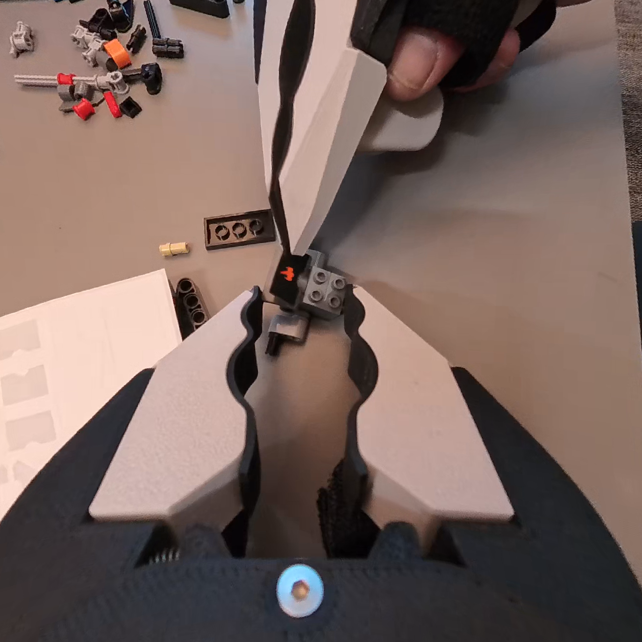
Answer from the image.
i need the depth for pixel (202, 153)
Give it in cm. 19.0
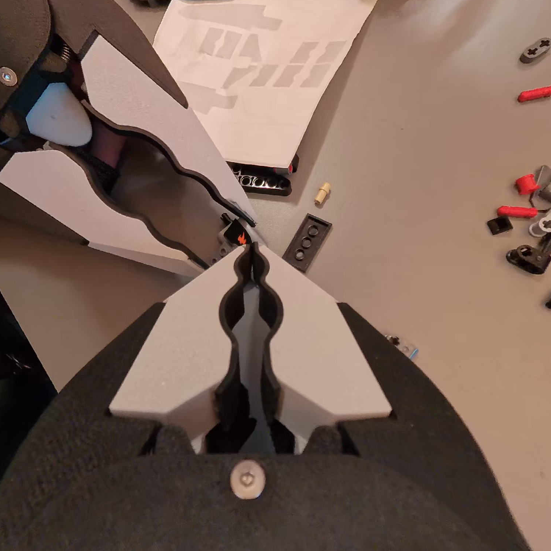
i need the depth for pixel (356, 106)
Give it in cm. 19.0
